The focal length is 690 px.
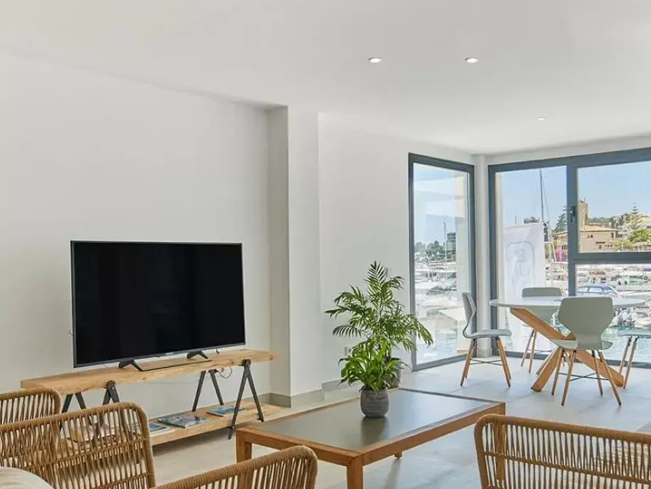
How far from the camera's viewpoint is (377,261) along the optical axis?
657 centimetres

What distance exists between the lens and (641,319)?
23.8ft

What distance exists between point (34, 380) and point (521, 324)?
5.55 m

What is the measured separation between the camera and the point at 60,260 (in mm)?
4329

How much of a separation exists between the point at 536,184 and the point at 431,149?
1384 mm

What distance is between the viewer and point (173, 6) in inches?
132

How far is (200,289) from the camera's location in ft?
15.2

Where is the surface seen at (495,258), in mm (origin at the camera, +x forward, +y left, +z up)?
(7983, -2013, -161)

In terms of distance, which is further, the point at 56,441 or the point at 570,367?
the point at 570,367

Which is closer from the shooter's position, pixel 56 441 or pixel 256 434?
pixel 56 441

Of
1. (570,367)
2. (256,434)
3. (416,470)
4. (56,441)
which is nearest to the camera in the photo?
(56,441)

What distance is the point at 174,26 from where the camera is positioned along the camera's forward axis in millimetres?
3625

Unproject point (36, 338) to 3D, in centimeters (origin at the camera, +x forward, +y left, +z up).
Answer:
(419, 173, -56)

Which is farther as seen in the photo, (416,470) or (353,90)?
(353,90)

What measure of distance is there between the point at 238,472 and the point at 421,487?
2.21 metres

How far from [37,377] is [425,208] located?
440 cm

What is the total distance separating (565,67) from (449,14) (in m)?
1.34

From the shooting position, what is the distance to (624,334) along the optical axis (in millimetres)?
6058

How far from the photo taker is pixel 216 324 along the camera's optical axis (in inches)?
185

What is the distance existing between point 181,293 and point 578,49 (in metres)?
2.89

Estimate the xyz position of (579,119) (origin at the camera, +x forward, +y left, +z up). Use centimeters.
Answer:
(605, -228, 112)

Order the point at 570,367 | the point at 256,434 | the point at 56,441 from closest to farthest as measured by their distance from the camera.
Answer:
the point at 56,441 → the point at 256,434 → the point at 570,367

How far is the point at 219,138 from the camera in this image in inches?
209
